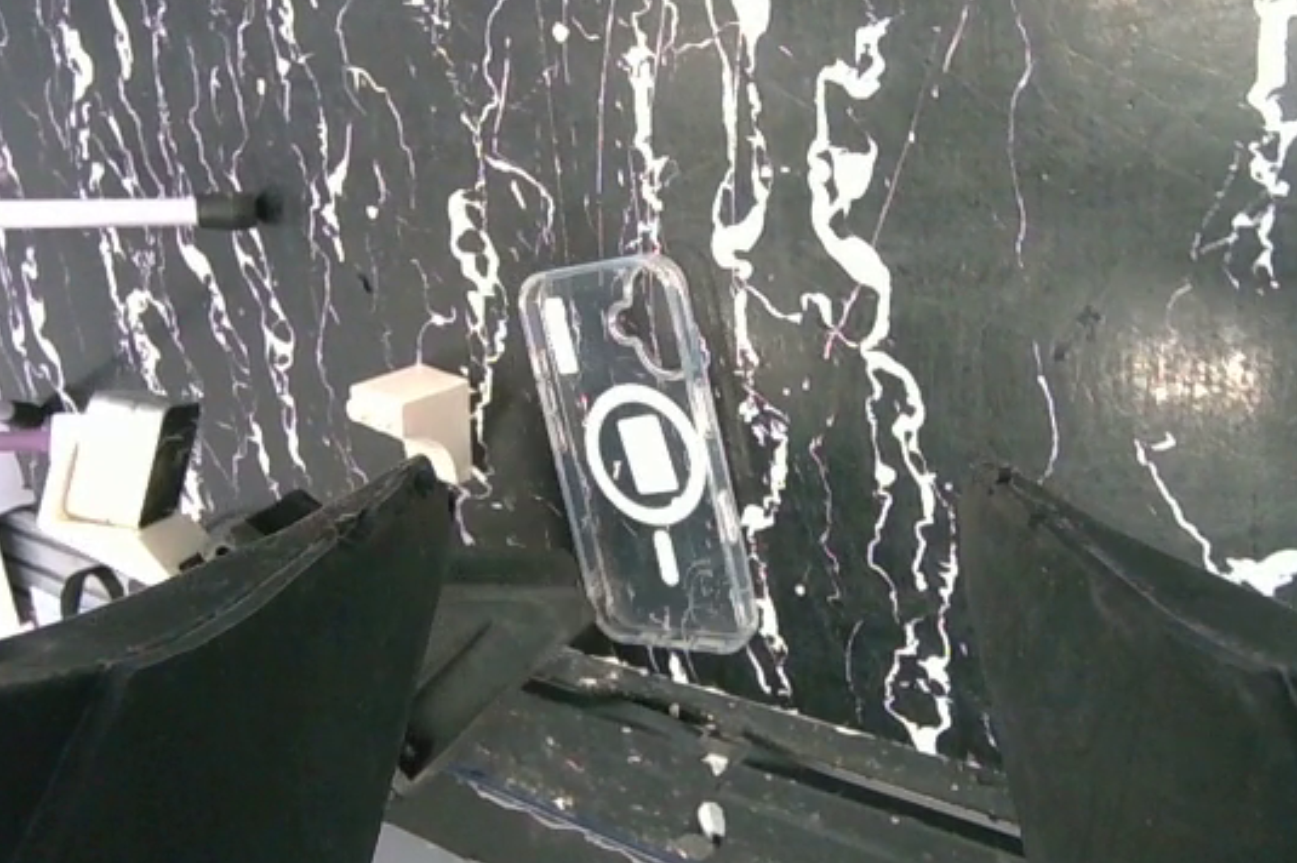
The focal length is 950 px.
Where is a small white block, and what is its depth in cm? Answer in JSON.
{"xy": [408, 413], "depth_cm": 38.8}
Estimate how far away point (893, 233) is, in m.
0.291
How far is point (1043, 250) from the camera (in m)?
0.267
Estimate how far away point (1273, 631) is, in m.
0.081
